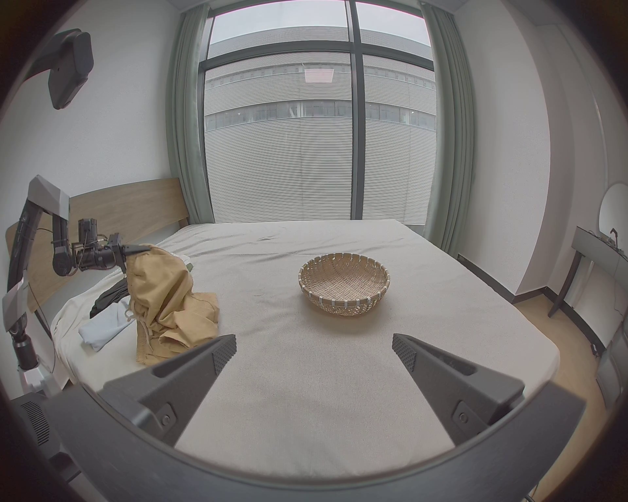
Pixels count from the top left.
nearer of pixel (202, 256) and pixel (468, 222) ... pixel (202, 256)
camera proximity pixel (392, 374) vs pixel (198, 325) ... pixel (392, 374)
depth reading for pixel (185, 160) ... 116.4 cm
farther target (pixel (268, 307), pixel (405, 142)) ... pixel (405, 142)
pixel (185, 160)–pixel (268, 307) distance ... 154.0 cm
